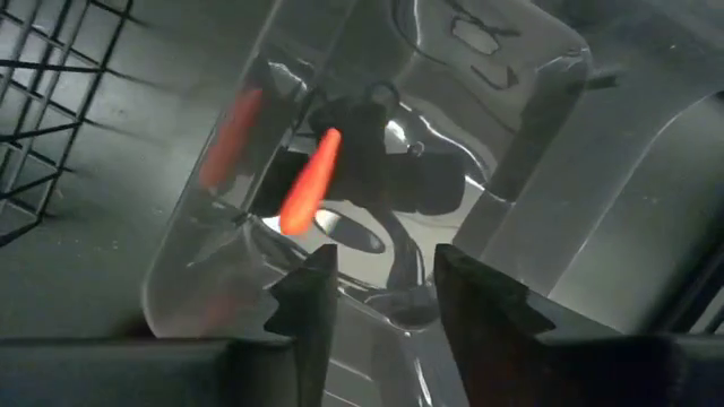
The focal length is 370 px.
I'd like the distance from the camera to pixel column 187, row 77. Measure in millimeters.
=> Somewhere near 190 mm.
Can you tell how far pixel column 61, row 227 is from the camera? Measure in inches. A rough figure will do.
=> Around 8 in.
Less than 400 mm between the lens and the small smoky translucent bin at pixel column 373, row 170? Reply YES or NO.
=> YES.
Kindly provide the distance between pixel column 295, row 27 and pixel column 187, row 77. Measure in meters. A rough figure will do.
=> 0.06 m or so.
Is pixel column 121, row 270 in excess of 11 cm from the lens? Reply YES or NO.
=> YES.
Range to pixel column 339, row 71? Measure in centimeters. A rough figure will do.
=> Its depth is about 19 cm.
